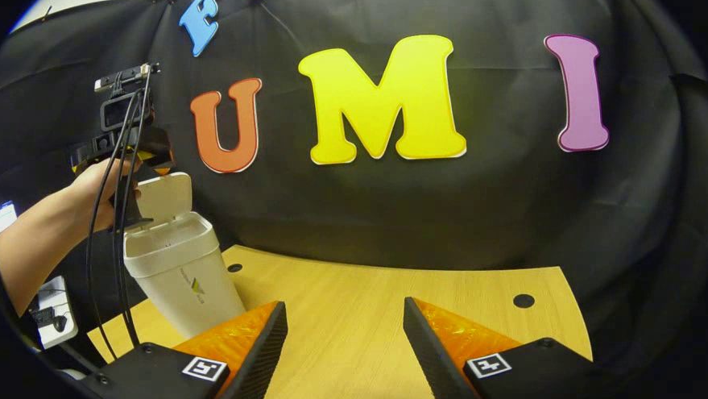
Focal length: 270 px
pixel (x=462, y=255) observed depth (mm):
615
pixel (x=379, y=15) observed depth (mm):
448
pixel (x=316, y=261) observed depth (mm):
788
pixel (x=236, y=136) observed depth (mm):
665
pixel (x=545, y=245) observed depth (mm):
523
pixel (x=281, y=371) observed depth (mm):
382
